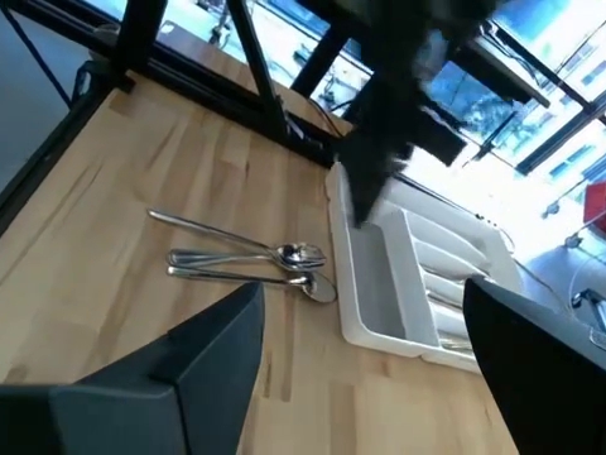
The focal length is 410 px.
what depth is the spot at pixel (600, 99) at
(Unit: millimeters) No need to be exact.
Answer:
Maybe 3401 mm.
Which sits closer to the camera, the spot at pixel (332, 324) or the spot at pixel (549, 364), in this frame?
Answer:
The spot at pixel (549, 364), I think.
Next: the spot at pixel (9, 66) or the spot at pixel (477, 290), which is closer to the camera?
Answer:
Closer: the spot at pixel (477, 290)
